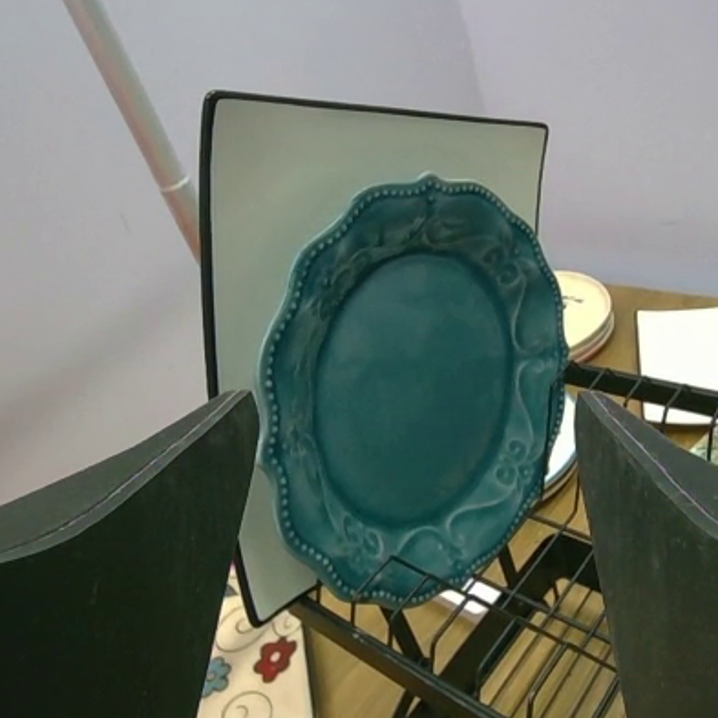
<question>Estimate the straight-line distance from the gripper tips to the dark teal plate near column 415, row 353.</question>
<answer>0.194 m</answer>
